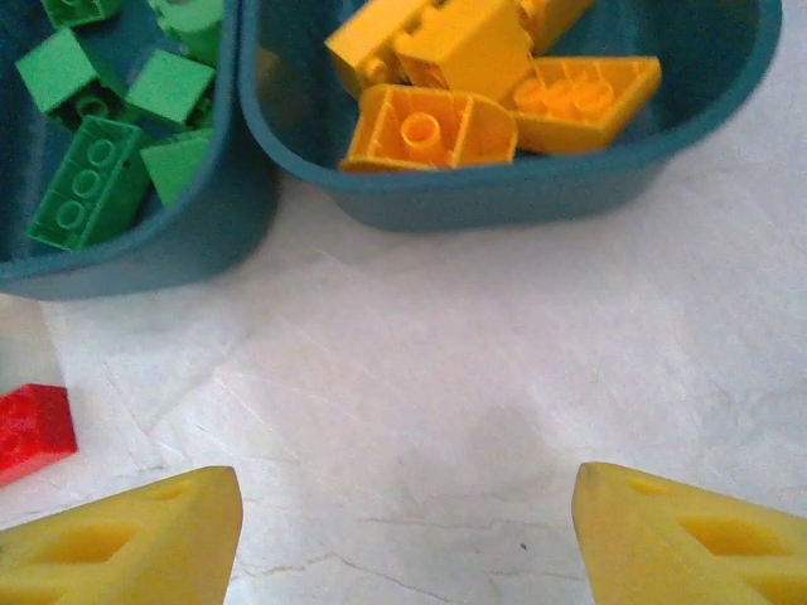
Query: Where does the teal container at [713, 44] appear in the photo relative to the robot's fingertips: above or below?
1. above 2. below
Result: 1. above
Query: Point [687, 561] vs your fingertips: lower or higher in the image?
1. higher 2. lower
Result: 2. lower
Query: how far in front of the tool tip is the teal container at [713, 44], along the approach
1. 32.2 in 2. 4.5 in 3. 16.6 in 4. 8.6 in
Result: 2. 4.5 in
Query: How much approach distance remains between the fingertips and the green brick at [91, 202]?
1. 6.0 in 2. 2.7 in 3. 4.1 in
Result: 1. 6.0 in
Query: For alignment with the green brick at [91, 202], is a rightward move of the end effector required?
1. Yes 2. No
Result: 2. No
